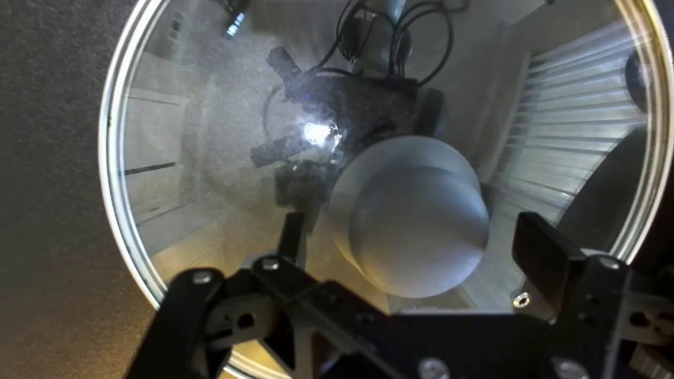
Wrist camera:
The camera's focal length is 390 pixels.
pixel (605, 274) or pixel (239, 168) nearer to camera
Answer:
pixel (605, 274)
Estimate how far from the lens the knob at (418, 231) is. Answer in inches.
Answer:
5.2
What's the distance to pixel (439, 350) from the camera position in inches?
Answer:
2.9
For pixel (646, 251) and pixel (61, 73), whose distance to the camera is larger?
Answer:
pixel (646, 251)
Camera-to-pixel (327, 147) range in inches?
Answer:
7.3
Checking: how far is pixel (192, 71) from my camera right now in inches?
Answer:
6.9
